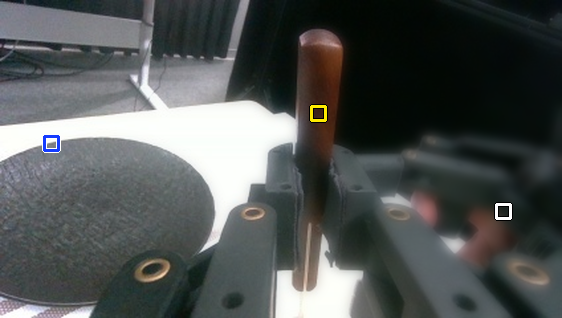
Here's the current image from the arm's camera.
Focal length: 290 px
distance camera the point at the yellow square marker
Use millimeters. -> It's 83 mm away.
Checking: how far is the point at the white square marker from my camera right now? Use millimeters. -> About 143 mm from the camera.
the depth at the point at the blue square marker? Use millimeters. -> Roughly 310 mm.
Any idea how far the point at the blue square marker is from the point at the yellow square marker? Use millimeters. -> Straight line: 346 mm.
